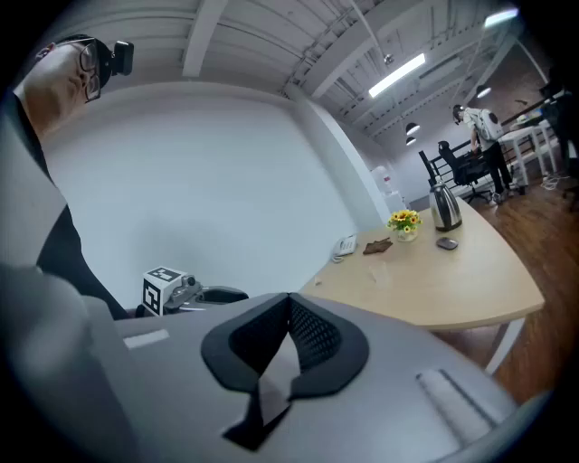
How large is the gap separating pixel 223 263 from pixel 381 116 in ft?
18.01

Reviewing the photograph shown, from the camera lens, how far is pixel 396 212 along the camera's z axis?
64.0 cm

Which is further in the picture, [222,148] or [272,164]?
[272,164]

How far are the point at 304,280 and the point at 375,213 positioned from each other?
3.648 feet

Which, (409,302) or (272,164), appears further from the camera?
(272,164)

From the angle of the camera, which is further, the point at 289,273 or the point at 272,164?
the point at 272,164

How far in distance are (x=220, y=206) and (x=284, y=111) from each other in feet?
5.23

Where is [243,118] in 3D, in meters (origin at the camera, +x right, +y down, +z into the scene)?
(-0.432, -1.034, 1.035)

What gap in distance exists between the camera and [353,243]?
3.175 ft

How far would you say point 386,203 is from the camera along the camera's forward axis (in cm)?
172.3

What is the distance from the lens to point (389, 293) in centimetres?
39.8

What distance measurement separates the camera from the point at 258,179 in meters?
0.93

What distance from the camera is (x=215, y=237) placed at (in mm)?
674

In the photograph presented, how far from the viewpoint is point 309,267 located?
94.2 cm

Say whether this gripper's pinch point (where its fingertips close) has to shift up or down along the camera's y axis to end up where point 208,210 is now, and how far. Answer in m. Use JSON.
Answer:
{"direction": "up", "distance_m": 0.156}

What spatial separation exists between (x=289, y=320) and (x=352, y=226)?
1478 mm

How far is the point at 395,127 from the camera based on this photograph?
3.62 meters

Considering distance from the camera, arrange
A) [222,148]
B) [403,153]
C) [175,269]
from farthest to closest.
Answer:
[403,153] > [222,148] > [175,269]

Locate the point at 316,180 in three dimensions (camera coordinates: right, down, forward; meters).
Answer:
(0.255, -0.475, 1.288)

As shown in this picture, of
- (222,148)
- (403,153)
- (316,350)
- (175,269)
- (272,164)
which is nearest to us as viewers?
(316,350)

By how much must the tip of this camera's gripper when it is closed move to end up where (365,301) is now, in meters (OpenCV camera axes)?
(0.287, 0.220, 0.333)

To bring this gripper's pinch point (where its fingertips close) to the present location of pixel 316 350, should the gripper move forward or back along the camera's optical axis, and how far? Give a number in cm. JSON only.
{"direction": "back", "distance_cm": 3.7}

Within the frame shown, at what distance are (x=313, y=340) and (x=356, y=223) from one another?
1.60 m

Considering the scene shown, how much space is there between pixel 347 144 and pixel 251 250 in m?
1.74

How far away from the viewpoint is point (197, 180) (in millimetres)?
692

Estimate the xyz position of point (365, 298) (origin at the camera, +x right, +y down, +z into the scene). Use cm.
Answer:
(28.9, 26.8, 45.0)

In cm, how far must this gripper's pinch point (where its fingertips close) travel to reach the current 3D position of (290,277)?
77.9
